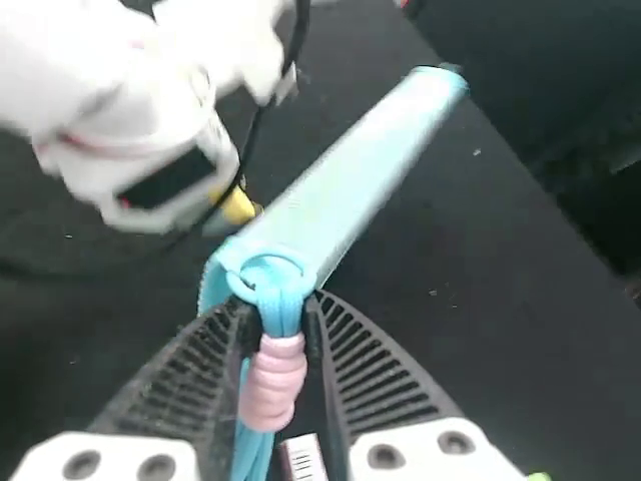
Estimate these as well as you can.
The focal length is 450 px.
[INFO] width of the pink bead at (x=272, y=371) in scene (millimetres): 16
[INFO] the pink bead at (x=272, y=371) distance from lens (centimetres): 12.1
